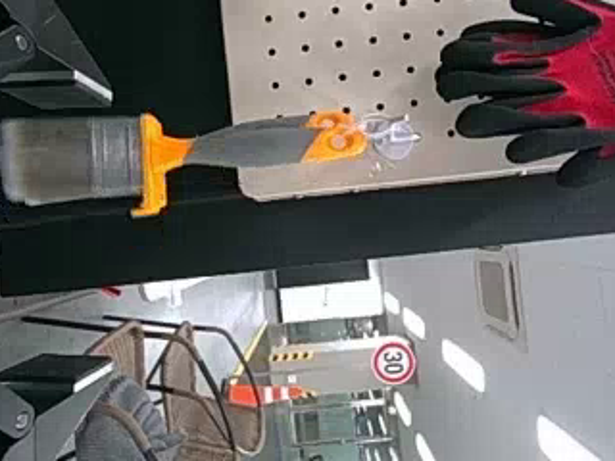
Looking through the camera, the spot at column 498, row 352 is about 2.61 meters away.
The distance between the lens and the spot at column 175, row 298 is 1.00 meters.
Along the camera's viewing axis, the spot at column 68, row 221 is 0.39 meters out.
Seen from the camera, the spot at column 552, row 304 lies at a depth of 2.12 meters.
From the viewpoint of this photo, the spot at column 567, row 73 is 0.26 meters away.
When the spot at column 539, row 39 and the spot at column 377, row 375 are compared by camera distance, the farther is the spot at column 377, row 375.
The 3D distance between the spot at column 552, row 304 and the spot at column 498, row 352 comes to 0.63 meters.
